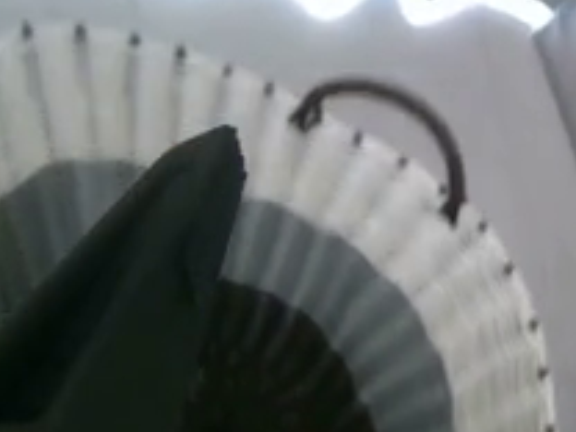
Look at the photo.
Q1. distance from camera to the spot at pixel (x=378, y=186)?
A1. 2.4 feet

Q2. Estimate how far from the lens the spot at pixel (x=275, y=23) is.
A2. 4.2 feet

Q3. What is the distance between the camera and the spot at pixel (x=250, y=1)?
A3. 4.2 feet

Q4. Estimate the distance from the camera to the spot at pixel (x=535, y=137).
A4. 4.4 feet

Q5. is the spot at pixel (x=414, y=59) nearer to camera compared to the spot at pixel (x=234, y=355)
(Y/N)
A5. N

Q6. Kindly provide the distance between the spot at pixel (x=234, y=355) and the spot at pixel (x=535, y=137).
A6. 2.0 feet

